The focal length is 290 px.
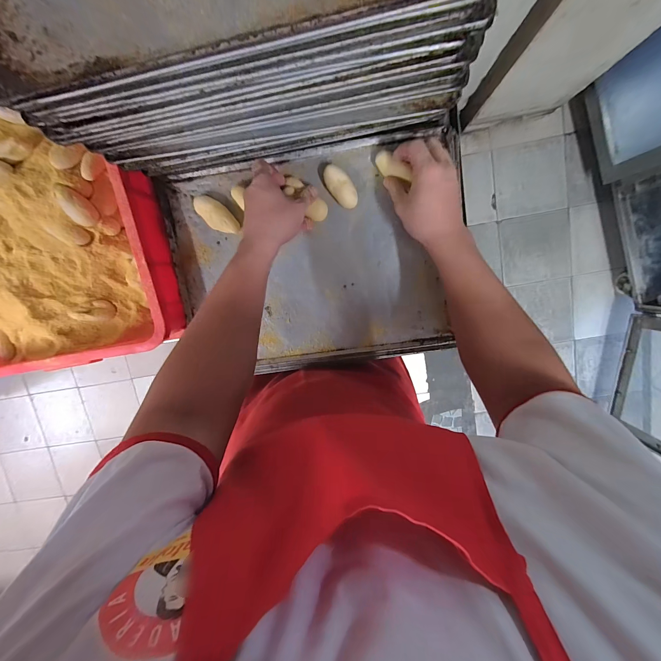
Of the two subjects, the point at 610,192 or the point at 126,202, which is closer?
the point at 126,202

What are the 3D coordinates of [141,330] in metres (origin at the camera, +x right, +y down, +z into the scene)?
(-0.348, 0.000, 0.542)

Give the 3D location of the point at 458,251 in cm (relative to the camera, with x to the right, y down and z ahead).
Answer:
(15.7, -9.7, 36.1)

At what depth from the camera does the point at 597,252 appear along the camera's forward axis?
1.37 m

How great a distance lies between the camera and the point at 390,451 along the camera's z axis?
22.0 cm

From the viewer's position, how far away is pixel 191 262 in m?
0.49

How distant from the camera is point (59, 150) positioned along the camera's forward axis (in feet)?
1.45

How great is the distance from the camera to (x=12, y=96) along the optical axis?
11.10 inches

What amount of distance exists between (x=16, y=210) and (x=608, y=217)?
6.270 feet

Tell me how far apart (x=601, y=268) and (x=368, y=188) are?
1.52 meters

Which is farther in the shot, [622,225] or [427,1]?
[622,225]

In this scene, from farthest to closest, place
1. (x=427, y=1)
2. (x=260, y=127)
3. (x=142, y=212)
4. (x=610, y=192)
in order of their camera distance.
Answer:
(x=610, y=192)
(x=142, y=212)
(x=260, y=127)
(x=427, y=1)

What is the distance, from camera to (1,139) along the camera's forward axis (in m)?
0.44

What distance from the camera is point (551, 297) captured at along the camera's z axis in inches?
54.73

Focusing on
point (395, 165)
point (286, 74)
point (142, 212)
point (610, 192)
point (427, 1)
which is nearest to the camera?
point (427, 1)

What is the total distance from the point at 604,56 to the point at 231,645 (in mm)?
1541

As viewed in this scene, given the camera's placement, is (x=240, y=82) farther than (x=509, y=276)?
No

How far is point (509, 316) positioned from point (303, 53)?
337 mm

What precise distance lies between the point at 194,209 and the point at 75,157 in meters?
0.19

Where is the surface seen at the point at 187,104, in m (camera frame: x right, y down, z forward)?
(-0.153, -0.241, 0.315)

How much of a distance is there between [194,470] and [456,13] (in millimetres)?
449

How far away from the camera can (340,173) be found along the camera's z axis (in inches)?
17.03

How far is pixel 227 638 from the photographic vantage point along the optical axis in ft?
0.44
